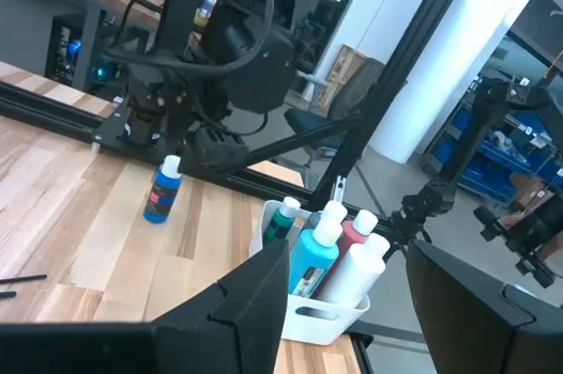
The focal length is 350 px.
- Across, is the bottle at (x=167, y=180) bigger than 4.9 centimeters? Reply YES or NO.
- NO
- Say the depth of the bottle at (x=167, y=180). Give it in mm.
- 467 millimeters
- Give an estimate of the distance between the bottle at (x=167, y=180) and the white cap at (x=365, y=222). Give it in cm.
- 27 centimeters
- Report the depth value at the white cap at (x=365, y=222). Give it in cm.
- 45 centimeters
